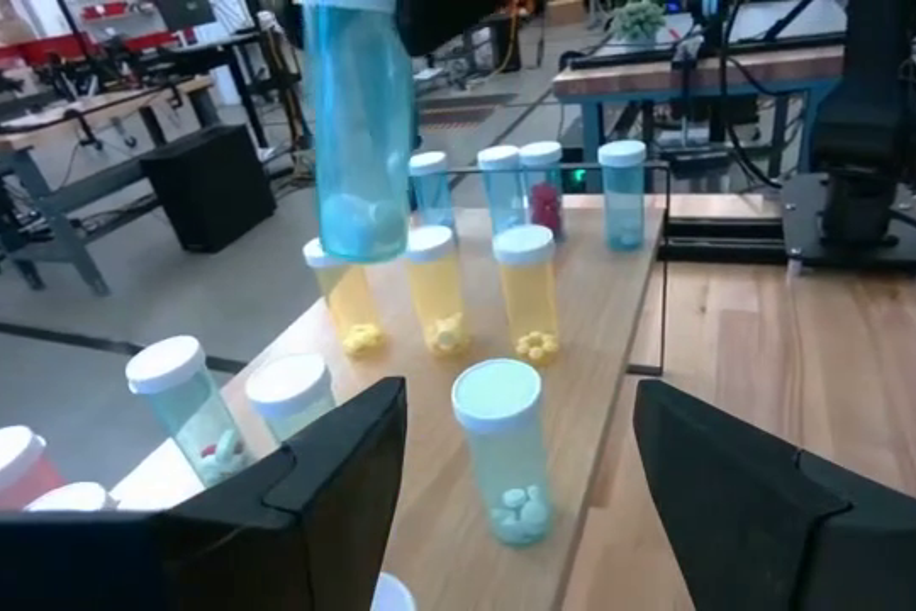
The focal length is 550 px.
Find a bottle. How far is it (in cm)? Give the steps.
Pixel: (499, 387)
Edge pixels: (471, 456), (543, 449)
Apparent size = sqrt((543 - 471)^2 + (456 - 449)^2) = 72 px
Real size ≈ 2.2 cm
Distance from the camera = focal length * real size / apparent size = 550 * 2.2 / 72 = 16.8 cm
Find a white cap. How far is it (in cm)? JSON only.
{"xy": [167, 364], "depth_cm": 19.7}
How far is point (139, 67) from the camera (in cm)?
339.4
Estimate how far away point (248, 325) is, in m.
2.257
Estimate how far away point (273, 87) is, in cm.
408.2
